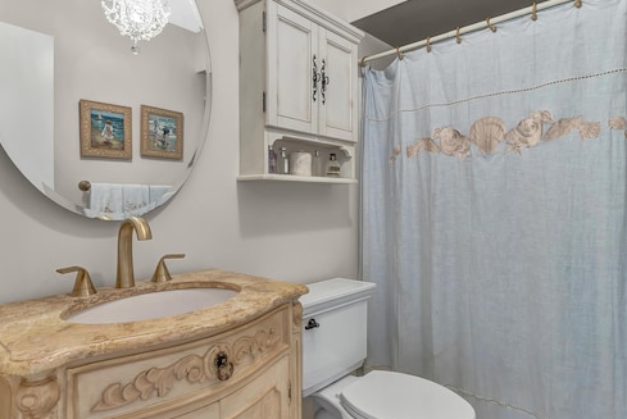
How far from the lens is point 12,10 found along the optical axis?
1.00 meters

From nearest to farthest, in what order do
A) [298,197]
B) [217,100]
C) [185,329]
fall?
[185,329], [217,100], [298,197]

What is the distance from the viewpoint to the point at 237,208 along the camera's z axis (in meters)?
1.49

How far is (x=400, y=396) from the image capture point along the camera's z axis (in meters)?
1.42

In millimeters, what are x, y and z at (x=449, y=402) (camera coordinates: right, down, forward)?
(504, 712, 1348)

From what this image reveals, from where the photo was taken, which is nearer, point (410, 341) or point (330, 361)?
point (330, 361)

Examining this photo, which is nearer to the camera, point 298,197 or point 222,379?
point 222,379

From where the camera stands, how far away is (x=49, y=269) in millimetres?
1073

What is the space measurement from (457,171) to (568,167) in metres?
0.46

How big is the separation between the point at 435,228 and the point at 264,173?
901mm

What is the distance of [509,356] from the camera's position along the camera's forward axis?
160 cm

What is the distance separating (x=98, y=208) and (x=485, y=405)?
1.77 metres

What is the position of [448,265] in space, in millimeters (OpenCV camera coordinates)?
(655, 272, 1766)

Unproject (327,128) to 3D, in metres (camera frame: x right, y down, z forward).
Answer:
(0.07, -0.35, 1.63)

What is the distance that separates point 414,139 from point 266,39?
90 cm

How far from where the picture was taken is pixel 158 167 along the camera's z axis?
49.2 inches

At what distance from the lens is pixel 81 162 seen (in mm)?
1105

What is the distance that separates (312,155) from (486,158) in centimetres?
80

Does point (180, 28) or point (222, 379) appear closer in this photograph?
point (222, 379)

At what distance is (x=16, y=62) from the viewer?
100 centimetres

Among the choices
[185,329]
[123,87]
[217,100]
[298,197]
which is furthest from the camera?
[298,197]

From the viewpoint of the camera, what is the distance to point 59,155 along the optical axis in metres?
1.07

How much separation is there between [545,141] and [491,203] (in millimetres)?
333
